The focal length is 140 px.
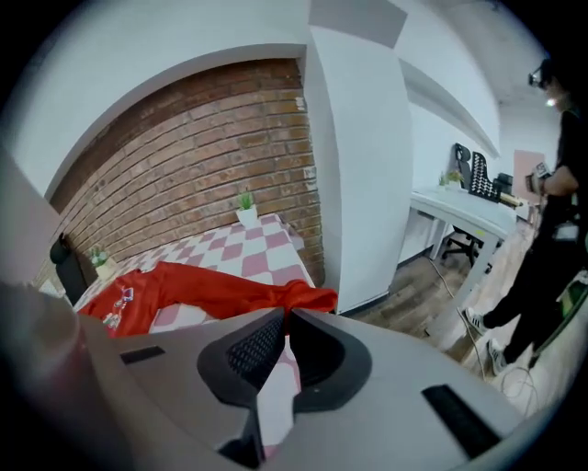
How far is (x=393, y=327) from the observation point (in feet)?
2.210

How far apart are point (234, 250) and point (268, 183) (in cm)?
34.0

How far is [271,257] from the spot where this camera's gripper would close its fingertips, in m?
0.233

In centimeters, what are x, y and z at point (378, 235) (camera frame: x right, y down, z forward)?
(42.0, -2.3, 59.0)

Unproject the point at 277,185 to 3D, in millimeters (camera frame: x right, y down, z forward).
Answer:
(-57, -245, 586)

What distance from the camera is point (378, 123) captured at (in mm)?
362

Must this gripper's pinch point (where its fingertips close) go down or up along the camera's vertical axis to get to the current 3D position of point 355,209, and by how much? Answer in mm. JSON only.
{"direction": "up", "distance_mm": 175}

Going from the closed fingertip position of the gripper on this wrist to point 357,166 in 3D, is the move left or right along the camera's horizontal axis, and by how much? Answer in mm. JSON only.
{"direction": "right", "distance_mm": 246}

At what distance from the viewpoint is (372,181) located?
1.517ft

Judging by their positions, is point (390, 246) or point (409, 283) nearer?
point (390, 246)

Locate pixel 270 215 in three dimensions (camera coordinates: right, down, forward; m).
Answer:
(-0.086, -0.112, 0.608)

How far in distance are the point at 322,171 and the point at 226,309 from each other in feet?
1.881

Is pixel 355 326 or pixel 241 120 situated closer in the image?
pixel 355 326

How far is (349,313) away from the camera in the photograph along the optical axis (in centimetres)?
80.5

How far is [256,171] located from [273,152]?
0.107 m

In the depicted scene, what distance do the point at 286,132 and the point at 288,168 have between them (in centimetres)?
15.3

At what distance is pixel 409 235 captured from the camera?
37.12 inches

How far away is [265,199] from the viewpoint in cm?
60.2

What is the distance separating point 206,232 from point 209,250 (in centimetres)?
21.9

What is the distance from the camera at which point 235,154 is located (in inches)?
19.24

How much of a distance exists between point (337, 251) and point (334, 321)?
22.48 inches

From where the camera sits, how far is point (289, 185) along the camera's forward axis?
599 mm

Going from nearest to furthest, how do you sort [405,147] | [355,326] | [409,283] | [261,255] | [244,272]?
[355,326]
[244,272]
[261,255]
[405,147]
[409,283]

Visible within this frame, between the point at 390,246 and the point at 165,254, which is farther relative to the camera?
the point at 390,246

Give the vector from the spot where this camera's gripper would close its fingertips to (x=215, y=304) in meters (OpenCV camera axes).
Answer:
(-0.125, 0.059, 0.110)

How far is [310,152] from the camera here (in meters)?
0.550

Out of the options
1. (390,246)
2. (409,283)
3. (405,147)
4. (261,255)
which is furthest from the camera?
(409,283)
